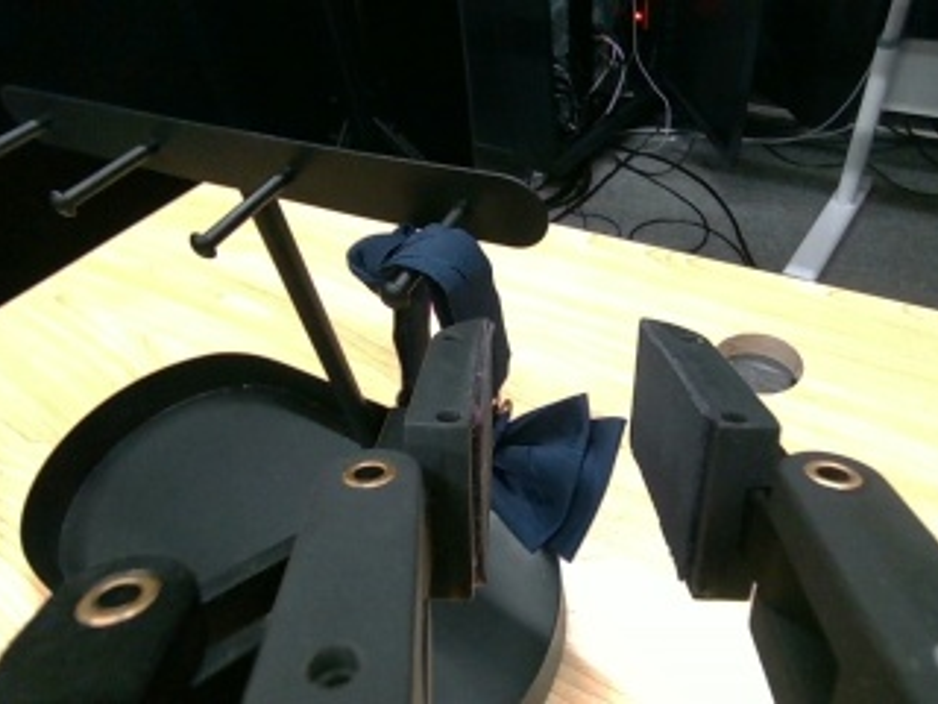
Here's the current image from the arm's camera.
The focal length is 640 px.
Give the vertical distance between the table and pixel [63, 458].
2.3 centimeters
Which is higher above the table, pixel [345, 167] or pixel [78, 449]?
pixel [345, 167]
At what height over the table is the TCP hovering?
18.9 centimeters
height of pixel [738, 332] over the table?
0.0 centimeters
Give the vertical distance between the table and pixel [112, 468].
0.0 centimeters
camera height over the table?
27.2 centimeters
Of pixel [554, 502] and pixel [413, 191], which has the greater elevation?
pixel [413, 191]
